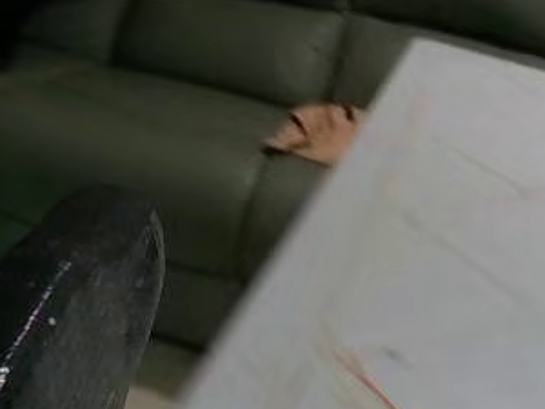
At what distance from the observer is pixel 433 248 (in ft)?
1.299

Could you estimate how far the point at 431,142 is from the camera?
1.779 ft

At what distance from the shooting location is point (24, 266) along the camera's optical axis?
0.253 ft

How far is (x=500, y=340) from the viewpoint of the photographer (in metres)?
0.326

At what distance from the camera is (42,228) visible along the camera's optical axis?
86mm

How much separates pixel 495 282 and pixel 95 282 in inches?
12.68

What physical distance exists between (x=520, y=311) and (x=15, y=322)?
316 millimetres

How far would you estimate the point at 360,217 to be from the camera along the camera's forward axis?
1.361ft

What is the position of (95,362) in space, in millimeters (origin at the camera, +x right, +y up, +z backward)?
(-18, -16, -79)

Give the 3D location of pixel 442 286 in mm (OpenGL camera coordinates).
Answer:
(84, -40, -361)

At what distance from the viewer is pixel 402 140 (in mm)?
536

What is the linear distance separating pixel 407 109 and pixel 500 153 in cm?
9.6

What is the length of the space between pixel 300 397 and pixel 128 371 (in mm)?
193

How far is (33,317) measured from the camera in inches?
2.74

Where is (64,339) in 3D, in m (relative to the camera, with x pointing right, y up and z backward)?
(-0.019, -0.012, -0.071)

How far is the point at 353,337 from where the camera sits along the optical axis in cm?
31.3
